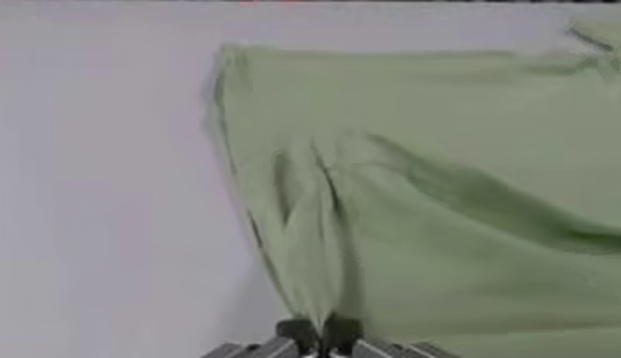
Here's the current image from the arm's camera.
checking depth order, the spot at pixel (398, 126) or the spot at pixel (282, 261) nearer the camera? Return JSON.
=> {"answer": "spot at pixel (282, 261)"}
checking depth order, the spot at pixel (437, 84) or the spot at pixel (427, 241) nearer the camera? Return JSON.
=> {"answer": "spot at pixel (427, 241)"}
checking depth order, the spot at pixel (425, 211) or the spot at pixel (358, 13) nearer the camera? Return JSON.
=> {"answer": "spot at pixel (425, 211)"}
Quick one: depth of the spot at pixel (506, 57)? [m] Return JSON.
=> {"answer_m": 0.455}
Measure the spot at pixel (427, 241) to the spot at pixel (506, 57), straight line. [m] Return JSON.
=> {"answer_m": 0.244}
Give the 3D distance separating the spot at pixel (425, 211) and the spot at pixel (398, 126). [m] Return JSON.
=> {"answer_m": 0.096}
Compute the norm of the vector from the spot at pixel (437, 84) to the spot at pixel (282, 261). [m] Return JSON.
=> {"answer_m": 0.216}
